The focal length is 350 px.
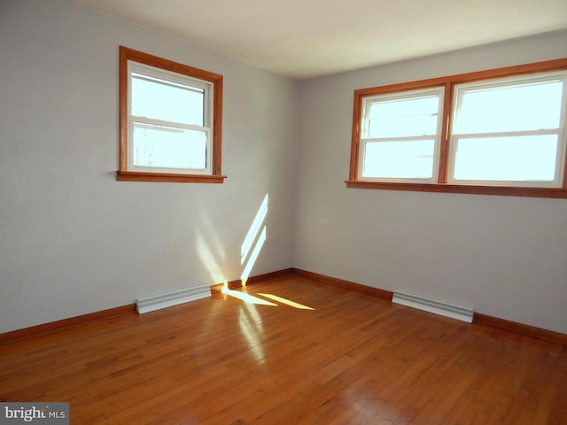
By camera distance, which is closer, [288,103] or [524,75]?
[524,75]

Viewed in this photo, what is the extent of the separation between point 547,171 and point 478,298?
1349mm

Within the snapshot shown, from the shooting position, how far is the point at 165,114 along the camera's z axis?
11.7 feet

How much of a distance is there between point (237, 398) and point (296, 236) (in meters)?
3.10

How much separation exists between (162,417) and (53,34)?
290cm

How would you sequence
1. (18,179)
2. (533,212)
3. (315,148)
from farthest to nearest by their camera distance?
(315,148) → (533,212) → (18,179)

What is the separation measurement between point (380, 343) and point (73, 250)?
2728 millimetres

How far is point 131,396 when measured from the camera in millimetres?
2125

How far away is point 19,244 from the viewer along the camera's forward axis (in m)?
2.73

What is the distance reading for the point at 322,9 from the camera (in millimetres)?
2807

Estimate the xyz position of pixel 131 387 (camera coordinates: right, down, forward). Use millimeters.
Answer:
(-955, 1100, 2215)

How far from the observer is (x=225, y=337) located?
2.96 meters

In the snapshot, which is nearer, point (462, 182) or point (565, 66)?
point (565, 66)

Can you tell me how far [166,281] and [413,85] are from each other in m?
3.40

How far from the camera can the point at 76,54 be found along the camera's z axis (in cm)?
291

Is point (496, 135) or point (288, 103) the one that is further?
point (288, 103)

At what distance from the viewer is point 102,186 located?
3.13m

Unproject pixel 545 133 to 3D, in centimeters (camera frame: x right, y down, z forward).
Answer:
(234, -71, 315)

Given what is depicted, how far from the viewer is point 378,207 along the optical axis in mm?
4211

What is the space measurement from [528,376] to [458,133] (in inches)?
90.5

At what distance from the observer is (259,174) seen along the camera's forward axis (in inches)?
178

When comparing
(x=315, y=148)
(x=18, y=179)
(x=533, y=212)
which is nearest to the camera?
(x=18, y=179)

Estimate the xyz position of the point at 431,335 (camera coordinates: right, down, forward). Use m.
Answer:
(1.34, 1.11, 3.19)
